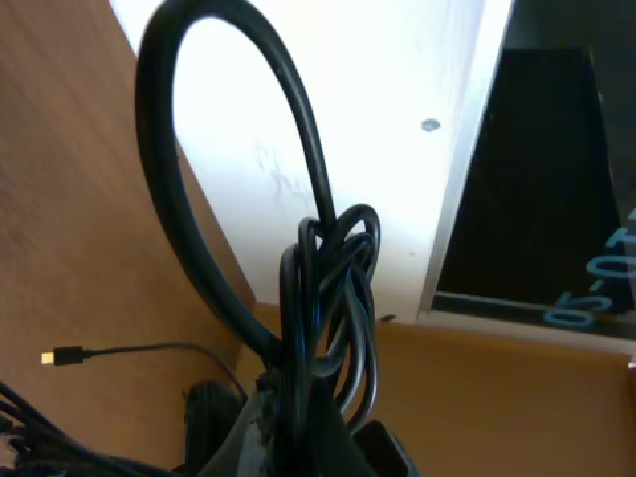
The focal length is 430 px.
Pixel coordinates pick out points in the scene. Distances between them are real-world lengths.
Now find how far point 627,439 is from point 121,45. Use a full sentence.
distance from point 121,45 to point 627,439 is roughly 101.5 cm
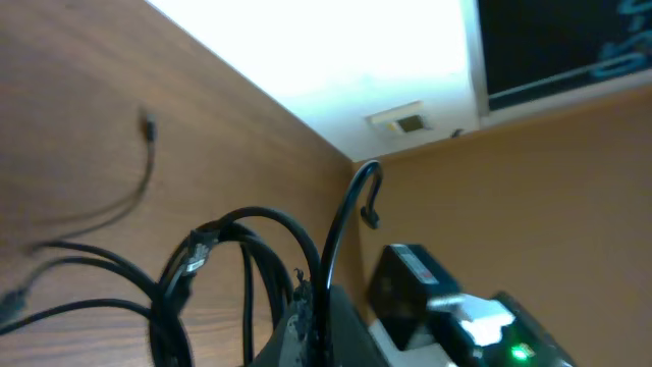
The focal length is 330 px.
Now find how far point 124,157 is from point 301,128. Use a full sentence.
distance from point 301,128 to point 124,157 is roughly 43.7 cm
